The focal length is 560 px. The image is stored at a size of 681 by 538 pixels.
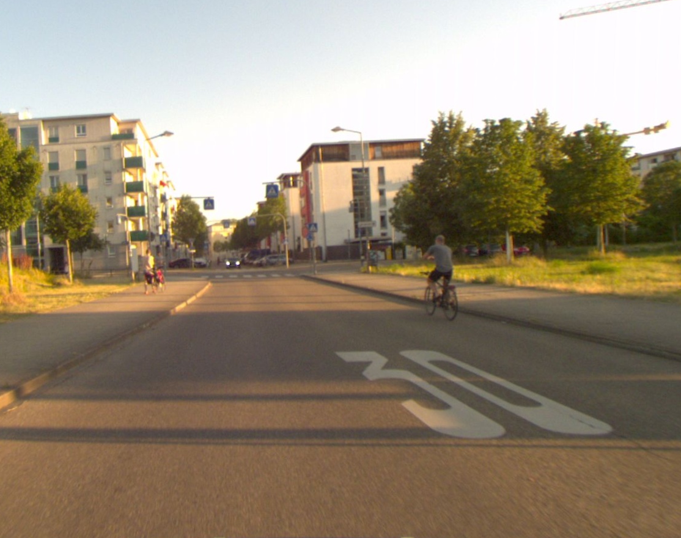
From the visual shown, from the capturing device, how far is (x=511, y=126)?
32082mm

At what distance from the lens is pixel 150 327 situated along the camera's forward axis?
37.7ft

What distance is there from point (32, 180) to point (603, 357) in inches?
543

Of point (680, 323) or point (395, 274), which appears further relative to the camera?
point (395, 274)

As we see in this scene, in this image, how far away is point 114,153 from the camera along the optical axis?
196 ft

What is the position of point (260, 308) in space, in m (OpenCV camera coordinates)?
(-2.45, 1.14, 15.91)

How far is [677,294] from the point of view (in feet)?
51.1

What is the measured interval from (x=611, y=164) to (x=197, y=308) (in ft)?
96.9

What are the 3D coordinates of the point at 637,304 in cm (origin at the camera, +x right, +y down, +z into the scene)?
(624, 76, 1401)

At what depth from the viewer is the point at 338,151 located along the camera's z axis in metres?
72.0

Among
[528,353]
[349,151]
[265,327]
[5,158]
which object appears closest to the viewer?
[528,353]

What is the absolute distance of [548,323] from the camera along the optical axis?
38.9ft

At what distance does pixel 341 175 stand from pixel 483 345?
207 feet

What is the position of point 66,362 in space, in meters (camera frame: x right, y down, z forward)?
(-4.11, 1.40, 7.66)

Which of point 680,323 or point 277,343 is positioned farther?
point 680,323

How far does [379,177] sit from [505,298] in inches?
2268

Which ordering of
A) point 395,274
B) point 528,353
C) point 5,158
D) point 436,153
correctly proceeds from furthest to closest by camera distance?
point 436,153, point 395,274, point 5,158, point 528,353

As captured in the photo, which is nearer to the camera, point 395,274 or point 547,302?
point 547,302

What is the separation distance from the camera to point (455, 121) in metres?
42.0

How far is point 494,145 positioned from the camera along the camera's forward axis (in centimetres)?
3283

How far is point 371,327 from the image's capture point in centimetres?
1200

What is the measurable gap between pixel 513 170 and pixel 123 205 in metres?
44.1

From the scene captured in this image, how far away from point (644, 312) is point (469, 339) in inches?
169
